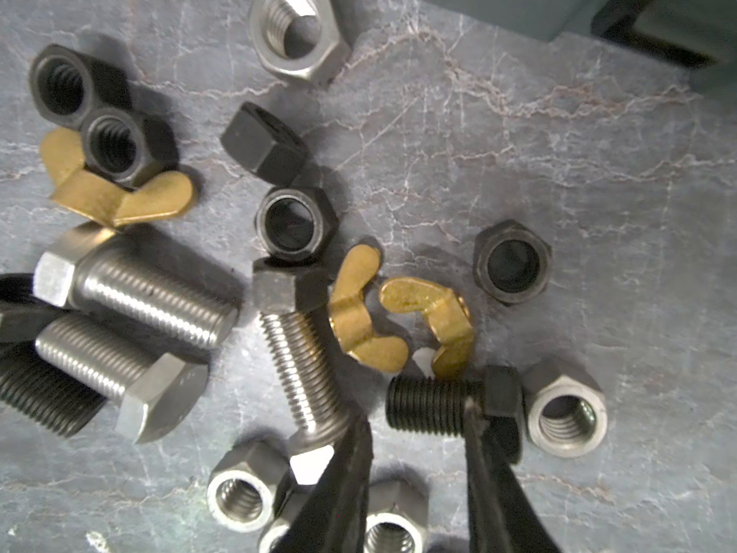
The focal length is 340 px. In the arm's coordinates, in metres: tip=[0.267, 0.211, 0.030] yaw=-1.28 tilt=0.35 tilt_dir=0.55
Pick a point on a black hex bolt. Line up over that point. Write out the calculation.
Black hex bolt: pixel (425, 405)
Spot straight below the gripper: (427, 420)
Offset right in the picture ~ -0.002 m
Offset up in the picture ~ 0.005 m
Picture right, in the arm's axes = (cos(yaw), sin(yaw)) = (cos(-1.28), sin(-1.28)) = (0.287, -0.958)
Picture up, in the arm's axes = (-sin(yaw), cos(yaw)) = (0.958, 0.287)
Move = offset right * picture right + offset up * picture up = -0.002 * (0.287, -0.958) + 0.005 * (0.958, 0.287) = (0.004, 0.003) m
New position = tip + move = (0.267, 0.211) + (0.004, 0.003) = (0.271, 0.214) m
Distance to move = sqrt(0.004**2 + 0.003**2) = 0.005 m
Lined up already (within 0.02 m)? 0.005 < 0.02, so yes
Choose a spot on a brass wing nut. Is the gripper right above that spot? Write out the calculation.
Brass wing nut: pixel (116, 207)
Spot straight below the gripper: (427, 420)
Offset right in the picture ~ -0.096 m
Offset up in the picture ~ 0.061 m
Picture right, in the arm's axes = (cos(yaw), sin(yaw)) = (cos(-1.28), sin(-1.28)) = (0.287, -0.958)
Picture up, in the arm's axes = (-sin(yaw), cos(yaw)) = (0.958, 0.287)
Move = offset right * picture right + offset up * picture up = -0.096 * (0.287, -0.958) + 0.061 * (0.958, 0.287) = (0.031, 0.109) m
New position = tip + move = (0.267, 0.211) + (0.031, 0.109) = (0.298, 0.320) m
Distance to move = sqrt(0.031**2 + 0.109**2) = 0.113 m
Lined up (within 0.02 m)? 0.113 >= 0.02, so no
